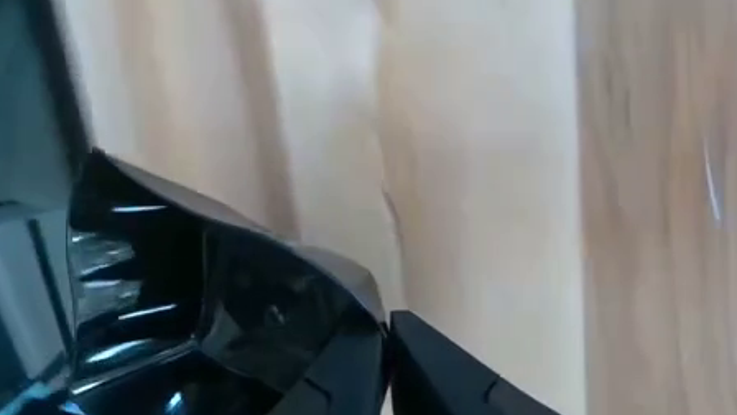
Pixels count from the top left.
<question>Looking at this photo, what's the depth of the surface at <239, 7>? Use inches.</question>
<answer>6.3 in</answer>
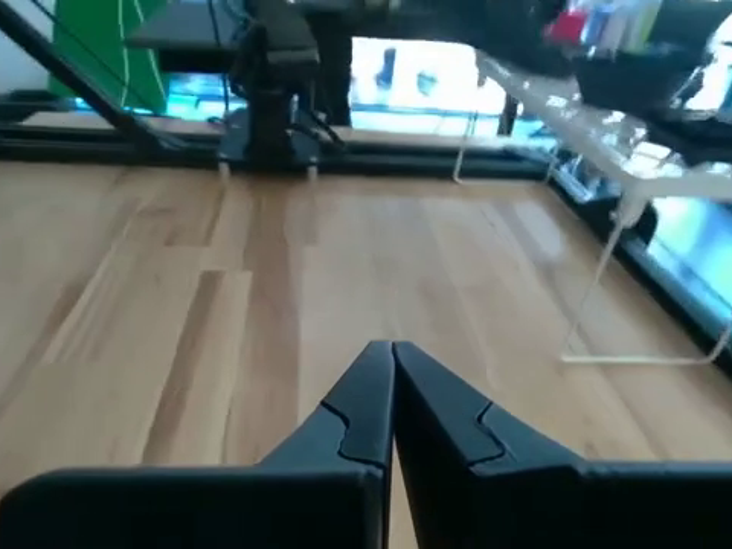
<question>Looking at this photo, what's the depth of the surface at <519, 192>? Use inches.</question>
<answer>24.9 in</answer>
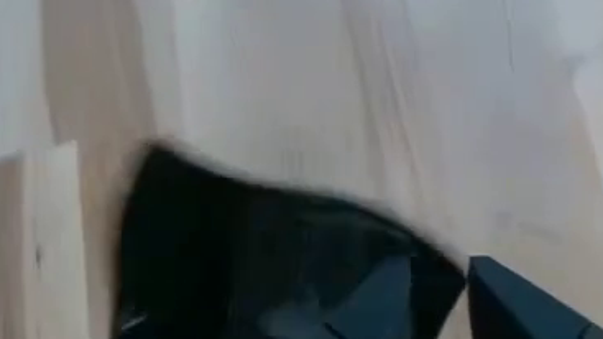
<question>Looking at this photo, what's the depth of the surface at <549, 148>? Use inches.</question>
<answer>5.5 in</answer>
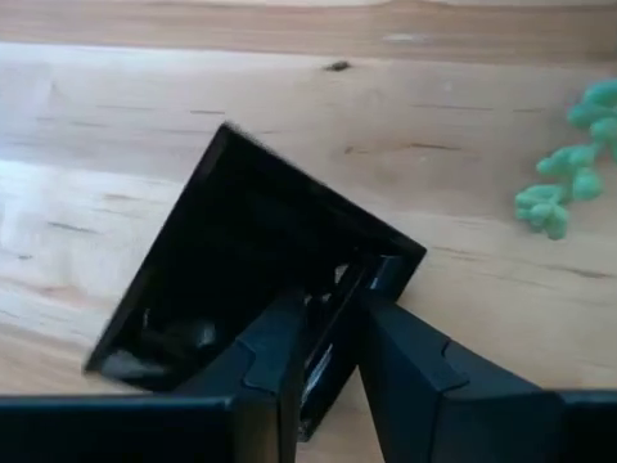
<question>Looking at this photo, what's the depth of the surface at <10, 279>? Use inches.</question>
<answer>5.8 in</answer>
